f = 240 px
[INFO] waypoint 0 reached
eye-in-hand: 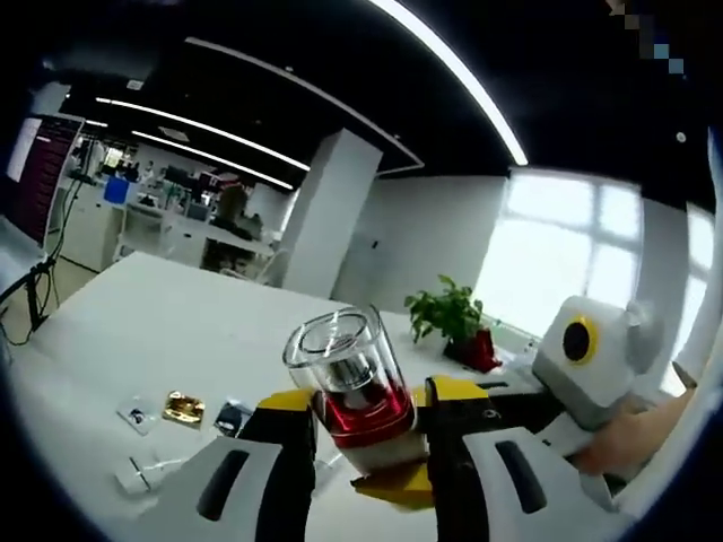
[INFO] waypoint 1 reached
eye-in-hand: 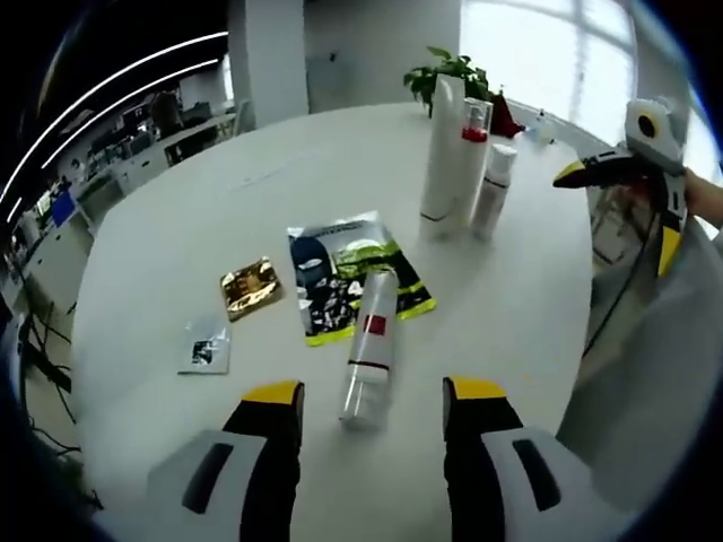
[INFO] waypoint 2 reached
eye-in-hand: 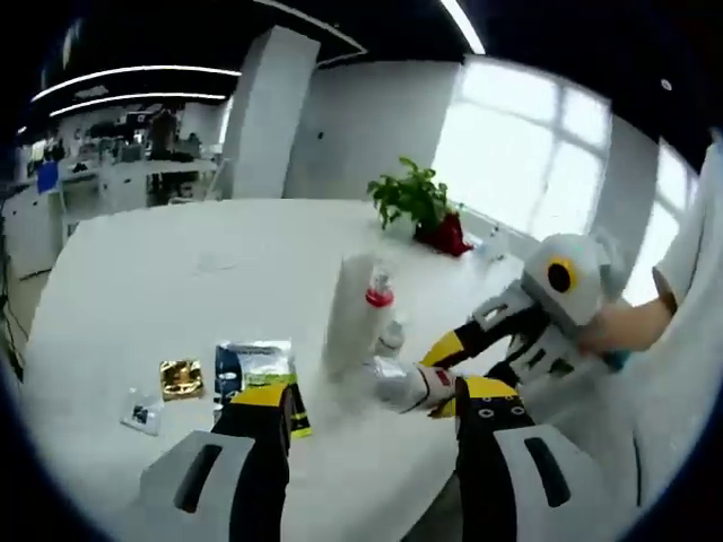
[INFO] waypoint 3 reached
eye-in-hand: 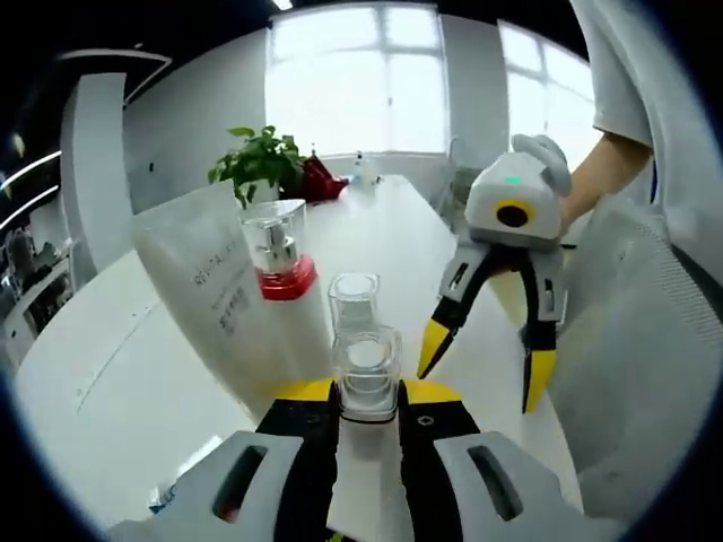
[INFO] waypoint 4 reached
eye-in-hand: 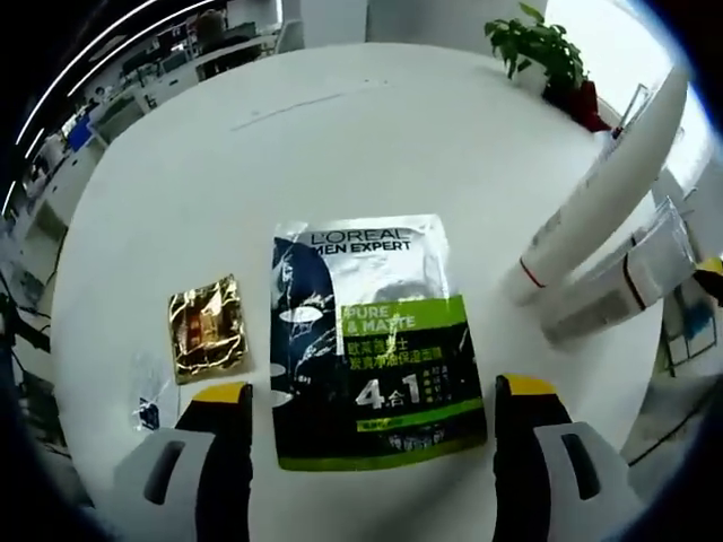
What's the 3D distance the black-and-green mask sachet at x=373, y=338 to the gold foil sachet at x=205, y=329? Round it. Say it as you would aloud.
eleven centimetres

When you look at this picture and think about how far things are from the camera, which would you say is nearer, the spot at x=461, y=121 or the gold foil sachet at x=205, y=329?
the gold foil sachet at x=205, y=329

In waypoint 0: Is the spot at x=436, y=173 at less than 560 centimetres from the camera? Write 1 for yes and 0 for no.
1

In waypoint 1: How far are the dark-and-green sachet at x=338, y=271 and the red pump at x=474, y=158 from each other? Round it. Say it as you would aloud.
nineteen centimetres

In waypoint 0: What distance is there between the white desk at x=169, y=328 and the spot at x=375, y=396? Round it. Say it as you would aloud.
fifty-eight centimetres

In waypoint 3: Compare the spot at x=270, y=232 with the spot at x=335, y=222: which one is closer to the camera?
the spot at x=270, y=232

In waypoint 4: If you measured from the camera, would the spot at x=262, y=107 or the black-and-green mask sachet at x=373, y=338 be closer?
the black-and-green mask sachet at x=373, y=338

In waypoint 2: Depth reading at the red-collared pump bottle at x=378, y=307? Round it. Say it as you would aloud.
thirty-one centimetres

